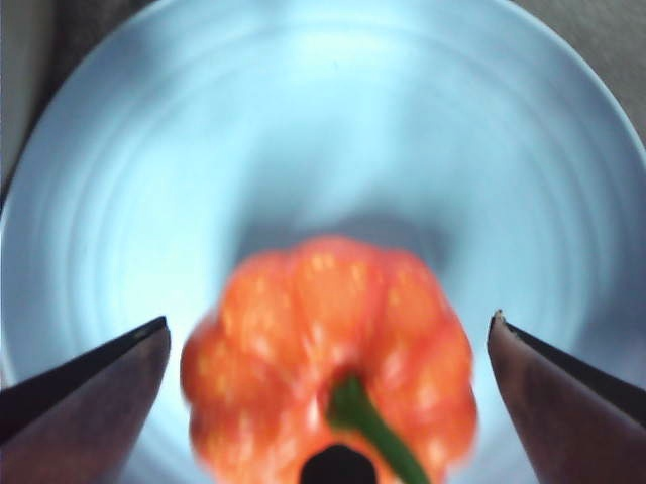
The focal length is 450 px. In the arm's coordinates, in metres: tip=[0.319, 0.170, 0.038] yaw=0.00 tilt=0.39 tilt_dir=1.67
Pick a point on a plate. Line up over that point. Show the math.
Plate: at (227, 130)
Spot straight below the gripper: (330, 328)
Offset right in the picture ≈ -0.037 m
Offset up in the picture ≈ 0.063 m
Picture right, in the arm's axes = (cos(yaw), sin(yaw)) = (cos(0.00), sin(0.00)) = (1.000, 0.000)
Picture up, in the arm's axes = (-sin(yaw), cos(yaw)) = (0.000, 1.000)
Move = offset right · picture right + offset up · picture up = -0.037 · (1.000, 0.000) + 0.063 · (0.000, 1.000) = (-0.037, 0.063) m
Target = tip + move = (0.319, 0.170) + (-0.037, 0.063) = (0.282, 0.233) m
Length of the move = √((-0.037)² + 0.063²) = 0.073 m
Lined up before the move (within 0.02 m)? 0.073 ≥ 0.02, so no
